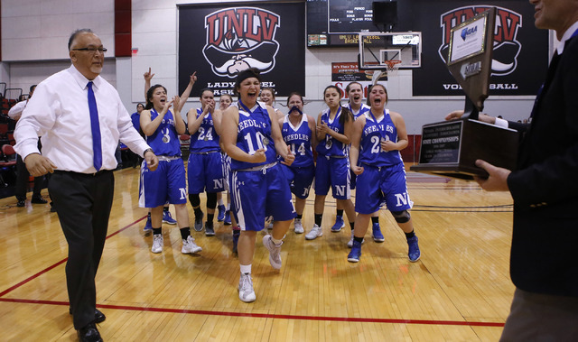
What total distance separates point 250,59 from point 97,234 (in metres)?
13.5

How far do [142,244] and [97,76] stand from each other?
2800 millimetres

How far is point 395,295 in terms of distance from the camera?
3467 millimetres

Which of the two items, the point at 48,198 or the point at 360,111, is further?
the point at 48,198

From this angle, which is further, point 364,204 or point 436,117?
point 436,117

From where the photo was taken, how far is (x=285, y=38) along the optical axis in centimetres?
1532

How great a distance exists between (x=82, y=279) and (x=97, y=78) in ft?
4.64

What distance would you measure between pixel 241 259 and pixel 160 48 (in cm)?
1408

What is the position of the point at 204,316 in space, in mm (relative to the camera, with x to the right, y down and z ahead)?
(-649, 1118, 3090)

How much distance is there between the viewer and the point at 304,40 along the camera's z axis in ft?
50.1

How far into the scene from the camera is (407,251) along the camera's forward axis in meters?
4.80

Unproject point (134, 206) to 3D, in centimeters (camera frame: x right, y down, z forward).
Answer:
(-293, 67, 760)

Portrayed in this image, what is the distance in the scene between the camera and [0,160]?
9.76 metres

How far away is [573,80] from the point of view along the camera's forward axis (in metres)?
1.19

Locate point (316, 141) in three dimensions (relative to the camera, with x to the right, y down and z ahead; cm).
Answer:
(37, -40, 533)

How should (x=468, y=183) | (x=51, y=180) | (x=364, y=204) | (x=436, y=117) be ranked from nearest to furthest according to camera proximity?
(x=51, y=180) → (x=364, y=204) → (x=468, y=183) → (x=436, y=117)

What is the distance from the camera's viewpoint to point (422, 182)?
10.8 meters

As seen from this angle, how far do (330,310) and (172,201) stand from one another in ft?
7.69

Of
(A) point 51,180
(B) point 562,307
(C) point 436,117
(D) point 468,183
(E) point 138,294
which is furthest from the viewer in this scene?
(C) point 436,117

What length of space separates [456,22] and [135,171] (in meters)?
12.6

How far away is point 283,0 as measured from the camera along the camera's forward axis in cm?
1508

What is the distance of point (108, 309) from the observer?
3219 millimetres

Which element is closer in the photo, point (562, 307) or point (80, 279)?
point (562, 307)
